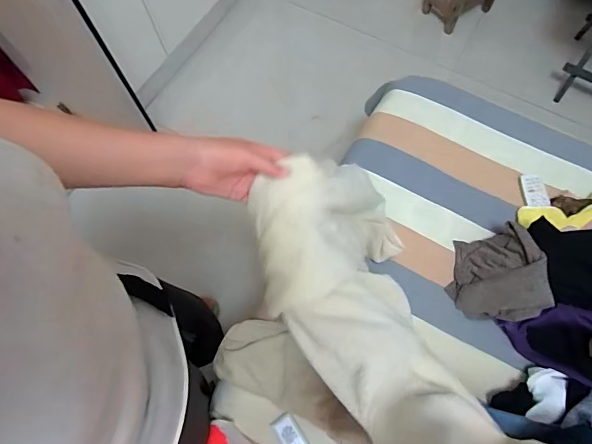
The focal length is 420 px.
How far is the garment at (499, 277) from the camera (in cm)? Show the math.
Endpoints: (445, 289), (551, 289)
Real size ≈ 20.9 cm
Apparent size = 551 - 445 = 106 px
Depth = focal length × real size / apparent size = 420 × 20.9 / 106 = 82.8 cm
